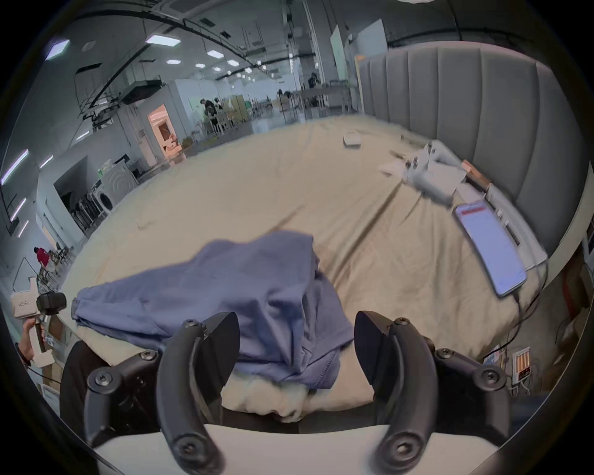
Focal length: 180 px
is the point at x=318, y=111 closer than 640 cm to the camera Answer: yes
From where this photo was taken, how far away is the point at x=434, y=199? Tell me briefly. Answer: Around 25.5 cm.
The point at x=336, y=108 is how far from the camera? Tell me briefly. Answer: 434.5 cm from the camera.
Estimate the true distance between the point at x=336, y=108 and the point at x=318, y=111. Tell me briefly. Answer: Around 197.2 cm, point to point.
Distance of the point at x=331, y=219 from the lens? Tell me briefly. Answer: 28.1 cm, roughly.
